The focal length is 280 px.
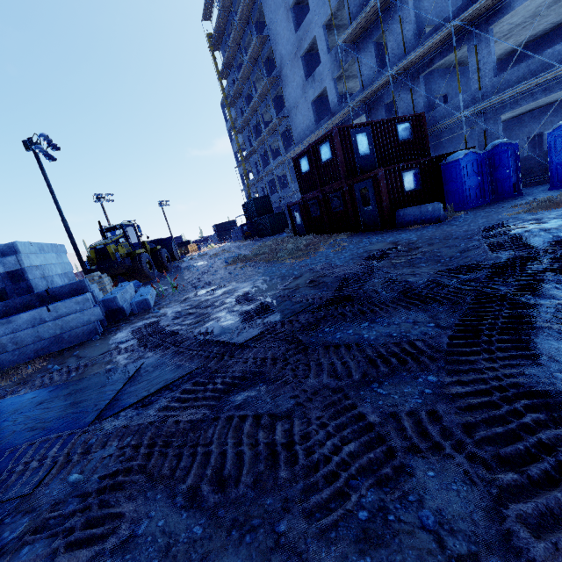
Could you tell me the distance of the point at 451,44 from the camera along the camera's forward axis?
15.0 metres

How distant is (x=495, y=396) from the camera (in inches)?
83.1

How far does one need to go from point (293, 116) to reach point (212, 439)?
1351 inches

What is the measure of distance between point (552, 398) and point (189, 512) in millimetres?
2710

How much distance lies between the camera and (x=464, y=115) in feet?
45.9

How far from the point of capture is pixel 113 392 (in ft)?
12.7

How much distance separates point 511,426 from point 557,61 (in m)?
17.4

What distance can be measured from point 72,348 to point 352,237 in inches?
441

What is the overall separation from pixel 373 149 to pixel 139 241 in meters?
16.9

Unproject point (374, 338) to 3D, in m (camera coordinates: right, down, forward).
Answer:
(1.24, 0.76, 3.72)

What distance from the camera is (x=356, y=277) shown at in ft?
20.8

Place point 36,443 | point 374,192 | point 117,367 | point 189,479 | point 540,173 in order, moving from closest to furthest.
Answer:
point 189,479 → point 36,443 → point 117,367 → point 374,192 → point 540,173

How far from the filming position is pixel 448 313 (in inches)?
153

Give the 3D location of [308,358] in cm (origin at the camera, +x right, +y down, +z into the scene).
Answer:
(35, 98, 355)

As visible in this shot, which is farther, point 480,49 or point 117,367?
point 480,49

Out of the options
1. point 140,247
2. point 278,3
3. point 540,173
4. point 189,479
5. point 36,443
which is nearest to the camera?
point 189,479

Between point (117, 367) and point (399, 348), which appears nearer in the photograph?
point (399, 348)

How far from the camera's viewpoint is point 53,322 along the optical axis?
276 inches

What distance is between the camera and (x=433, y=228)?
974cm

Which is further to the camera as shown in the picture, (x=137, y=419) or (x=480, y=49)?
(x=480, y=49)

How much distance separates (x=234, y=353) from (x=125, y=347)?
310 centimetres

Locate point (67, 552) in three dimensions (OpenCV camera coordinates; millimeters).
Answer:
(-1381, 1756, 1815)

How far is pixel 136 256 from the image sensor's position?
58.1 ft
